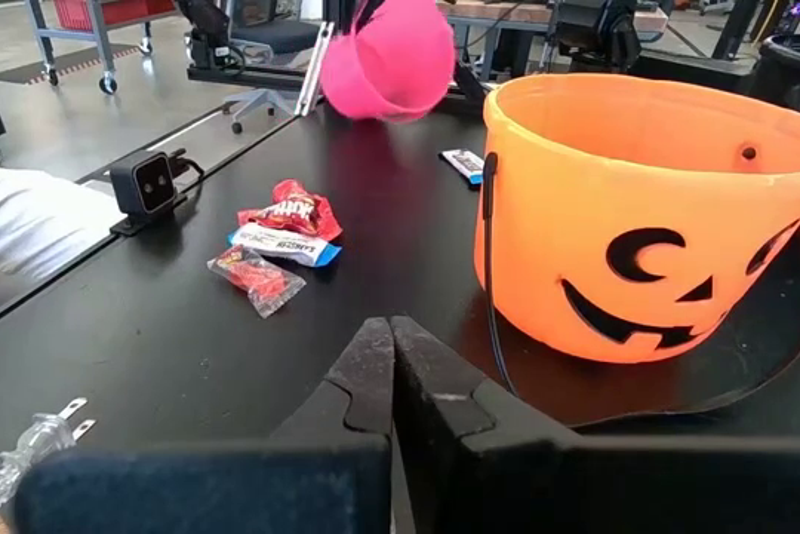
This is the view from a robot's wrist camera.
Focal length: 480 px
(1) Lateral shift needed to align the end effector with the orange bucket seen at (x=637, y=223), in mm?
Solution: 129 mm to the right or so.
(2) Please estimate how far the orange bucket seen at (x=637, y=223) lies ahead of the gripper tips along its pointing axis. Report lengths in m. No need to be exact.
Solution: 0.12 m in the pointing direction.
